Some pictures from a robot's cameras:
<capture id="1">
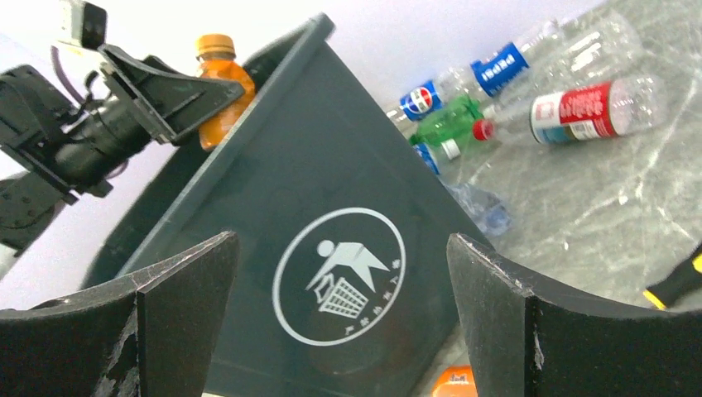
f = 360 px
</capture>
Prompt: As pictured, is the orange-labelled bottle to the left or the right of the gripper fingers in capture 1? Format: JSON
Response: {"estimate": "right"}

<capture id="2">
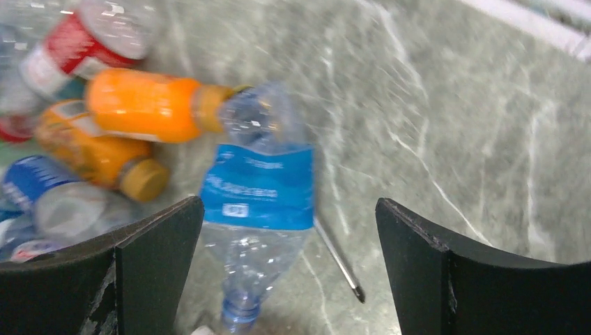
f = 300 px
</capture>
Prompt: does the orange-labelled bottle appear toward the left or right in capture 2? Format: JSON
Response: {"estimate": "left"}

